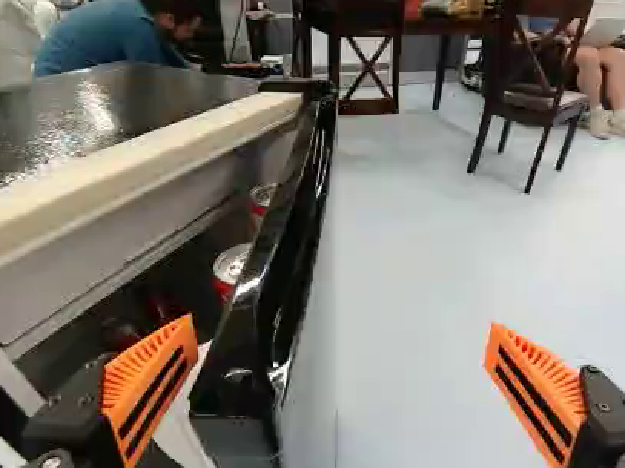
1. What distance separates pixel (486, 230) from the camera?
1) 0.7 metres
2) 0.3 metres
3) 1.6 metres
3) 1.6 metres
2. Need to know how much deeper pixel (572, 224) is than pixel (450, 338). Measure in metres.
0.5 metres
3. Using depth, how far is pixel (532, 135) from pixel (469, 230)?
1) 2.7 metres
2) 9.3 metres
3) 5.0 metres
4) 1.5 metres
4) 1.5 metres
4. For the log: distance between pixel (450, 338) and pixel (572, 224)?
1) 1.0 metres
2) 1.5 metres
1) 1.0 metres
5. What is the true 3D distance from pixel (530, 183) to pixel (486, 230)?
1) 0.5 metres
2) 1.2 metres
1) 0.5 metres
